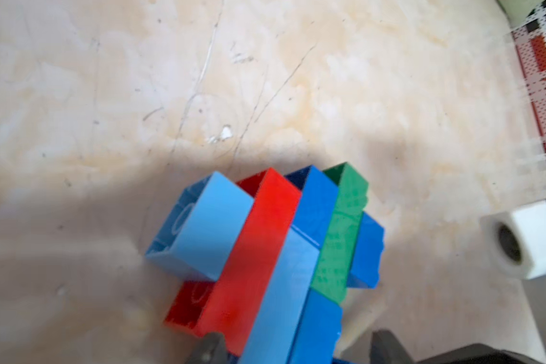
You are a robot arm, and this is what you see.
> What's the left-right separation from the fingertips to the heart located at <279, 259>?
Best guess: 0.6 cm left.
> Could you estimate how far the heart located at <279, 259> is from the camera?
Approximately 12.7 cm.
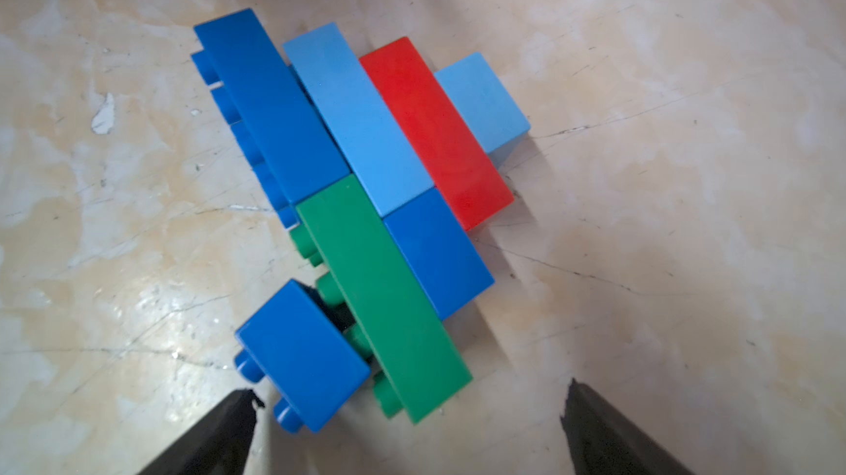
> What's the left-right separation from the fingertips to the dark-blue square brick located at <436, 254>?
Best guess: 0.8 cm right.
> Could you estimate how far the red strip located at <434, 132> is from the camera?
Approximately 10.6 cm.
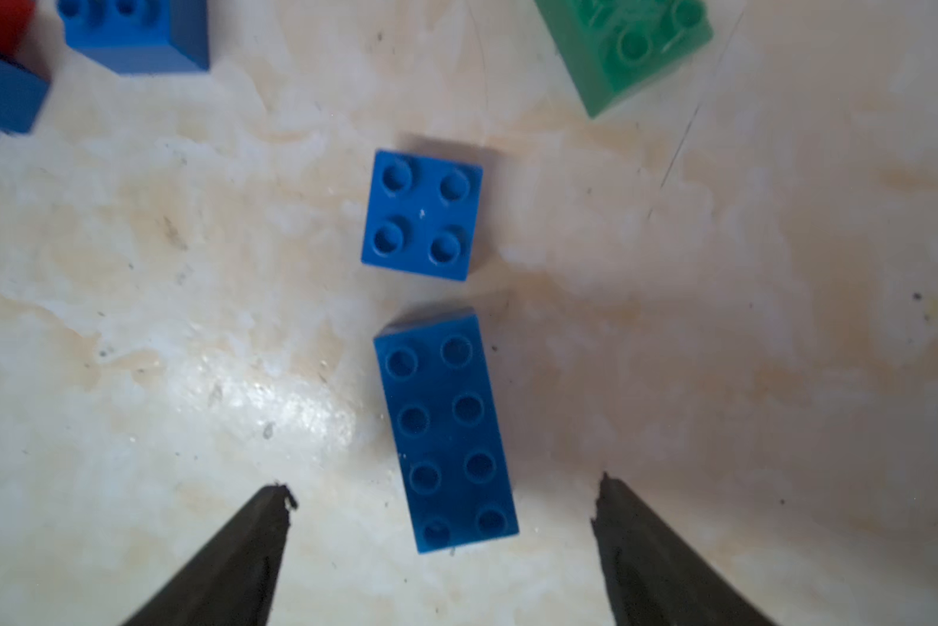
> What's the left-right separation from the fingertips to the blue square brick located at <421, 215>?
Best guess: 0.5 cm left.
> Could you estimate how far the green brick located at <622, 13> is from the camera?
Approximately 11.3 cm.
